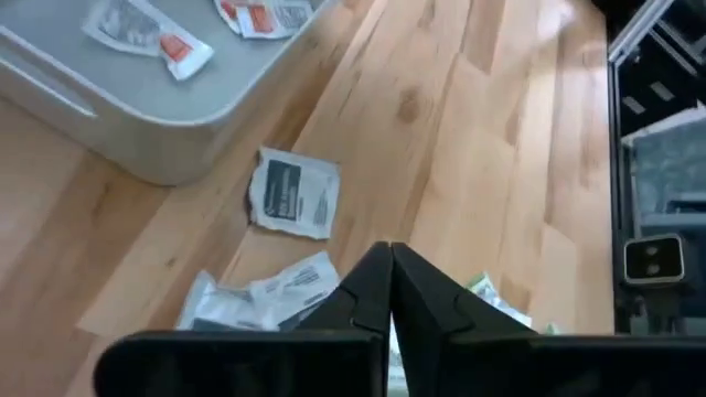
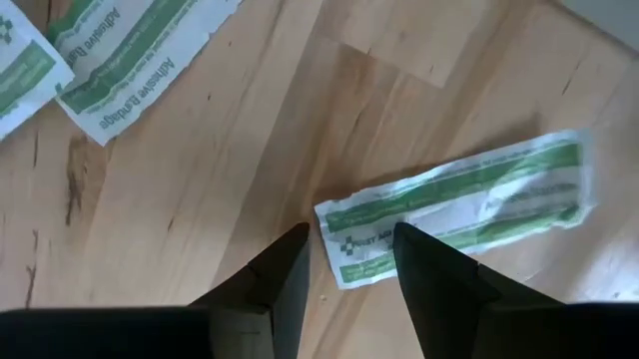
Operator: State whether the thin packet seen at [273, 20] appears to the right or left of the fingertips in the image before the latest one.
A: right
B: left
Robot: B
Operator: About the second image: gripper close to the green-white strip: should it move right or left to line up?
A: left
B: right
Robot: B
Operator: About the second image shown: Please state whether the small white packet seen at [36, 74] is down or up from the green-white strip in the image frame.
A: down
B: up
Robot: B
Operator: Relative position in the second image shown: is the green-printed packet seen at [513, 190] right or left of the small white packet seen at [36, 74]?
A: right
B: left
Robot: A
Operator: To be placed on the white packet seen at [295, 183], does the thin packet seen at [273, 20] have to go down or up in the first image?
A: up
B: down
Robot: B
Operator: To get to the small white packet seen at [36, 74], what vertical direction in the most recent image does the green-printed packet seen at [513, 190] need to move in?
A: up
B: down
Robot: A
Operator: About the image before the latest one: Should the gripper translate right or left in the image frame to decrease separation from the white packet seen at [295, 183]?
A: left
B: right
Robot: A
